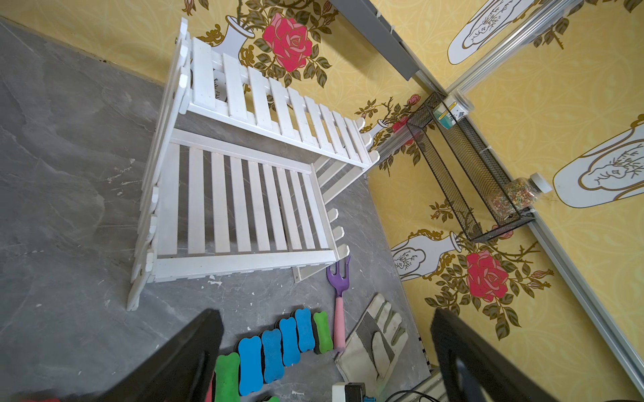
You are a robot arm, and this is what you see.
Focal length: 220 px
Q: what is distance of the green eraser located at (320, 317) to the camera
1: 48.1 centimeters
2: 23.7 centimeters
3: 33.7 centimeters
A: 1
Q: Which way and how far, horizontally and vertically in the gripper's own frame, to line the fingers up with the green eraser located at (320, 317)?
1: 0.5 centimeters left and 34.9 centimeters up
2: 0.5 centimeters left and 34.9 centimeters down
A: 2
